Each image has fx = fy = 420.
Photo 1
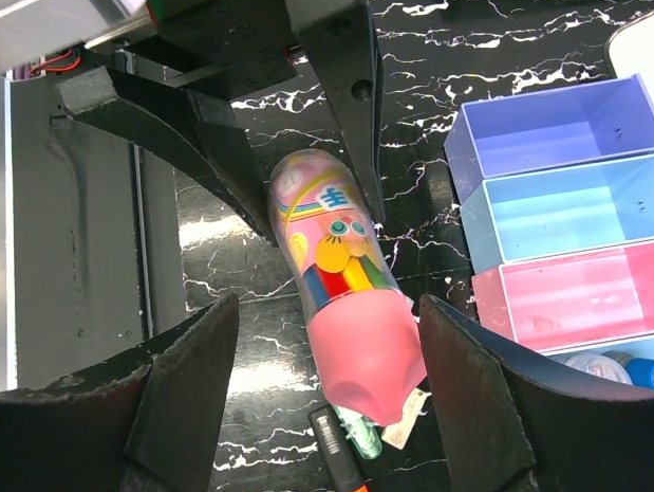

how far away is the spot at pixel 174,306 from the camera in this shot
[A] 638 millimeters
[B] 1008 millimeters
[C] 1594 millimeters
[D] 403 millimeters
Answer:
D
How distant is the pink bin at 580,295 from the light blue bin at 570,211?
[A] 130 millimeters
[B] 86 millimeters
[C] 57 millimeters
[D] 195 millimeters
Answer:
B
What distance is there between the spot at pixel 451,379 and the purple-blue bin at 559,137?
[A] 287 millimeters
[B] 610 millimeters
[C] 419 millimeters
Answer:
C
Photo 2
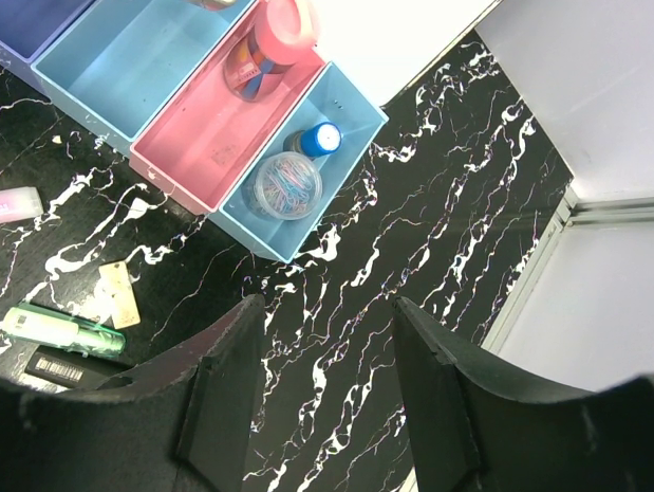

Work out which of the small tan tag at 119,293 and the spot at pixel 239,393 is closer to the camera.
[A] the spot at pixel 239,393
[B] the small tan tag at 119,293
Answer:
A
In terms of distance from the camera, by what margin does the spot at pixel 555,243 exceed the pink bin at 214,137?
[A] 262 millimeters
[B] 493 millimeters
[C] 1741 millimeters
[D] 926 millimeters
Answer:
A
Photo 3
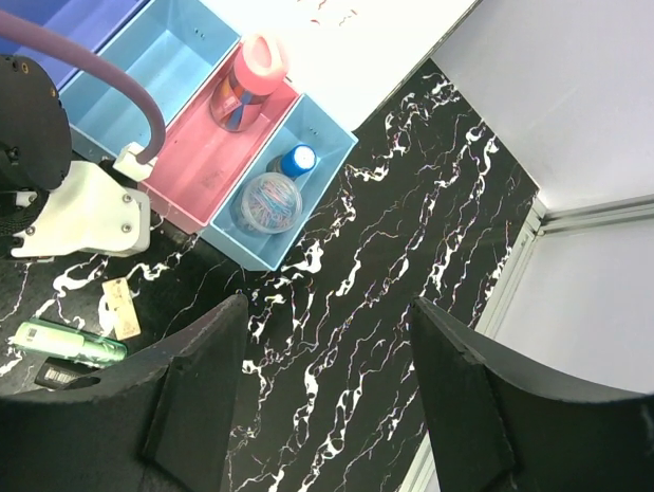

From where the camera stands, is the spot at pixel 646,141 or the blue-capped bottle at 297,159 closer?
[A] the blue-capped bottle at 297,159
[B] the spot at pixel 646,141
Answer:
A
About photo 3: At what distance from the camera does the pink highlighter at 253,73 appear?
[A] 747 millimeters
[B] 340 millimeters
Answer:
B
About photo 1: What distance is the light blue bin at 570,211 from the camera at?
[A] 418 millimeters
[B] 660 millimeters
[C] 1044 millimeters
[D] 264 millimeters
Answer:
A
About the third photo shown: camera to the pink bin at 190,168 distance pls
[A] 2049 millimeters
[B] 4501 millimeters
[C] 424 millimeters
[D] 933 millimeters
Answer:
C
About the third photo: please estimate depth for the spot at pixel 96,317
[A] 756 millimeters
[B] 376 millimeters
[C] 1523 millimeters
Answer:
B
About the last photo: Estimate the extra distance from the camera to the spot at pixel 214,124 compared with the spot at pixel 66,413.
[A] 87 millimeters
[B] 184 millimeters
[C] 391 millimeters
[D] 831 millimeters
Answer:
C
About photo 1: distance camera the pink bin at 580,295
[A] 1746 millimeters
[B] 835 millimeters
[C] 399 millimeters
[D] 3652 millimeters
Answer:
C
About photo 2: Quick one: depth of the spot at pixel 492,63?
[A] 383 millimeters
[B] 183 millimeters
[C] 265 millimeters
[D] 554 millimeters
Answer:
D
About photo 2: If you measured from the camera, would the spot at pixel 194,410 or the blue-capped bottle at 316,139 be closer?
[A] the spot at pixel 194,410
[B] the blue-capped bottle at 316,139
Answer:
A
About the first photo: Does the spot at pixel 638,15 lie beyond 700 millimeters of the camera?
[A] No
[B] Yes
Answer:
A
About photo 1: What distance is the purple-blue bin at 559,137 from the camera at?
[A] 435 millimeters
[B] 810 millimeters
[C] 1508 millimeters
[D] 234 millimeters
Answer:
A
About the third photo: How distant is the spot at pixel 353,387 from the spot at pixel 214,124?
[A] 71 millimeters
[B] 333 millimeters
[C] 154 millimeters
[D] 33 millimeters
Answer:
B
